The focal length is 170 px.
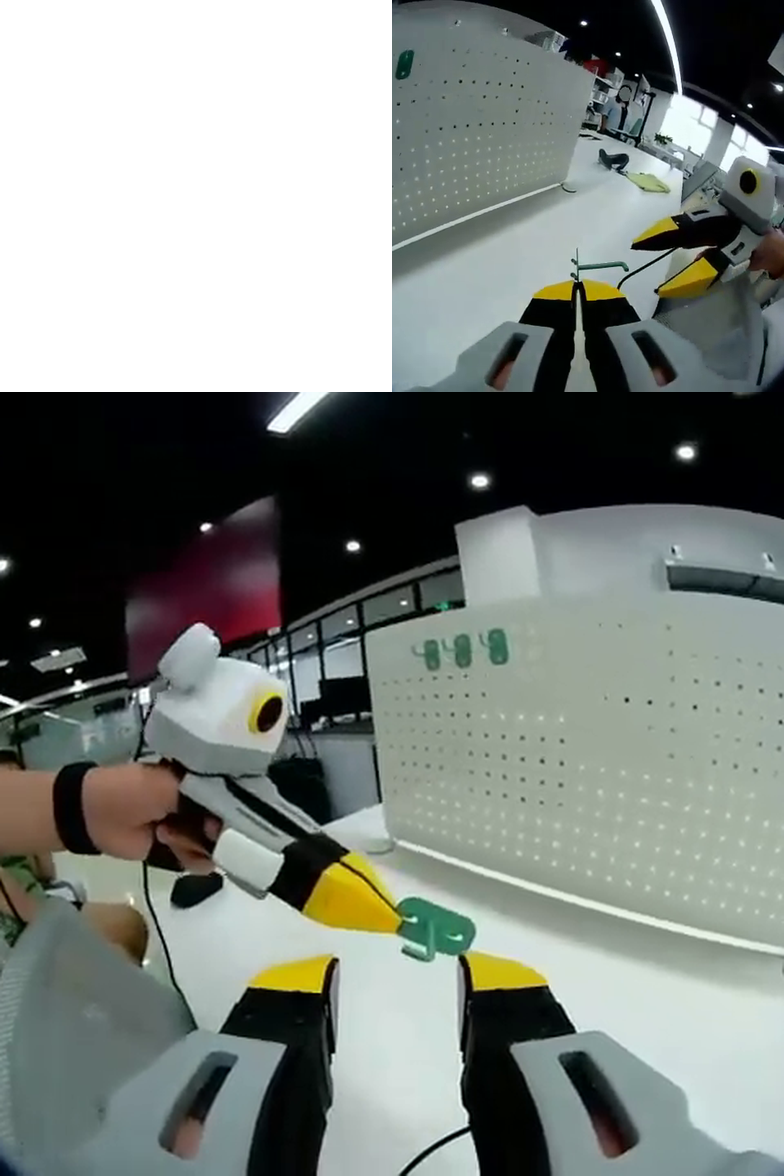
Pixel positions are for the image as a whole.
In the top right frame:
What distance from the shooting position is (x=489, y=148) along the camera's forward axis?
29.0 centimetres

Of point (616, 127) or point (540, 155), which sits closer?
point (540, 155)

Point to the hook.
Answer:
[598,266]

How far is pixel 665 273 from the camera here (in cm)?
36.1

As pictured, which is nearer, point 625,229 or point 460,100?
point 460,100

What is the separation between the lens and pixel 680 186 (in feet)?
3.555

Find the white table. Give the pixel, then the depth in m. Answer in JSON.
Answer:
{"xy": [497, 269], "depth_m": 0.247}

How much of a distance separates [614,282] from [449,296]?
0.974 feet

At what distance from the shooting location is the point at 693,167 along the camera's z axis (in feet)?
15.246

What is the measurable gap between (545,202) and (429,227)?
311mm

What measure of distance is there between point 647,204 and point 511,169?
517 millimetres

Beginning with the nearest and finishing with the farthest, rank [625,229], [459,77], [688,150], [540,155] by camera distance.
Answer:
1. [459,77]
2. [540,155]
3. [625,229]
4. [688,150]

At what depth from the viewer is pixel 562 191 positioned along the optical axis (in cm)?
54.7

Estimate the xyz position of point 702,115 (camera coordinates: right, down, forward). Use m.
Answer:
(3.737, -2.574, 4.205)

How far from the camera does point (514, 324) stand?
0.051m

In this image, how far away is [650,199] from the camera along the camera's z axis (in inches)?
28.26

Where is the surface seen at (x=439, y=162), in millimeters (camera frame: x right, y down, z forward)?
(-249, -60, 206)

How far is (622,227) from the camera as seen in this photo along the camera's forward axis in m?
0.475

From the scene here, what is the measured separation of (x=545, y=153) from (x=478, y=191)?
0.653 ft

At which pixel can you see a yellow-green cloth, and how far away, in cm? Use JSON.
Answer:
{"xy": [647, 182], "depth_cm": 86.1}

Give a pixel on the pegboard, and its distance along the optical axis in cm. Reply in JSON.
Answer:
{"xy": [448, 139], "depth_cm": 20.3}
